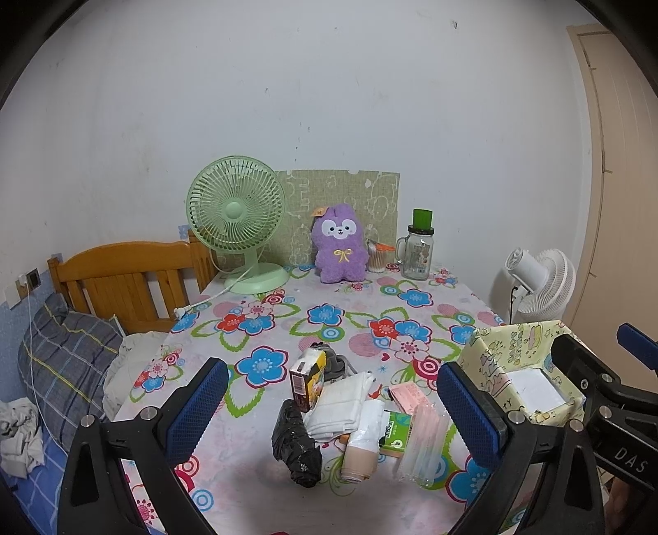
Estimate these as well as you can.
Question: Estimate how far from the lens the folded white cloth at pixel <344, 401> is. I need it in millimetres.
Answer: 258 millimetres or so.

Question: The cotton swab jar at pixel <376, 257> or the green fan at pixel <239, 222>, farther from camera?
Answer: The farther one is the cotton swab jar.

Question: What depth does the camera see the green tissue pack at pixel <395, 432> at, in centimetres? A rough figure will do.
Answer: I'd say 24 centimetres.

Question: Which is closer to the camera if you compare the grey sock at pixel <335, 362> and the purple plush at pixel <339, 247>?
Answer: Pretty sure it's the grey sock.

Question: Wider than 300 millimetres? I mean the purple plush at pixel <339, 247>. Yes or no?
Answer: no

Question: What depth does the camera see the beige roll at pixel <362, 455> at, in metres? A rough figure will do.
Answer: The depth is 0.21 metres.

